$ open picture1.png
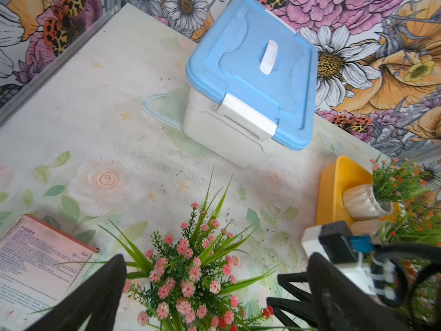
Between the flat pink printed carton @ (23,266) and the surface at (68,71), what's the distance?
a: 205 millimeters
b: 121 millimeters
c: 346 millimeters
c
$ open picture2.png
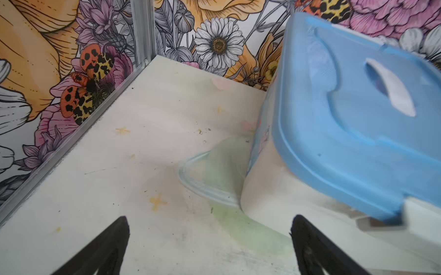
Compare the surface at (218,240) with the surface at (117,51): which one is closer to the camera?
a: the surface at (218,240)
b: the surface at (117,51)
a
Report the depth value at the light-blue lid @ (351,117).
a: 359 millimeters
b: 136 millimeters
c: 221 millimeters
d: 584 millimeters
b
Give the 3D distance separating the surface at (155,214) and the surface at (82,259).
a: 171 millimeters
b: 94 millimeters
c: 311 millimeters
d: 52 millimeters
a
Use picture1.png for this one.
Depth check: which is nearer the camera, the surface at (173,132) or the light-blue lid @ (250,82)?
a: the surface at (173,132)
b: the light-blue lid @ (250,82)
b
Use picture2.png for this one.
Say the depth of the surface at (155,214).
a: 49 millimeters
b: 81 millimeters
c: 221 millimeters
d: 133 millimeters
c
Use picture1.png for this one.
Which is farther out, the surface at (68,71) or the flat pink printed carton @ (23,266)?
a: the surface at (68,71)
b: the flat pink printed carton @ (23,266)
a
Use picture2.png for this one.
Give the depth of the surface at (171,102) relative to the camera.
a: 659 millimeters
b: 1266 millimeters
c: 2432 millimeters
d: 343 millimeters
d
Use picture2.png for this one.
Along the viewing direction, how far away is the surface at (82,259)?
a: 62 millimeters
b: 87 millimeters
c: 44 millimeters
a
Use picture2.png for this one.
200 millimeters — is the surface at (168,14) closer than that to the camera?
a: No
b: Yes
a
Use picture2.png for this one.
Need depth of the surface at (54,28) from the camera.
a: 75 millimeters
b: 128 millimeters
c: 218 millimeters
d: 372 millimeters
c
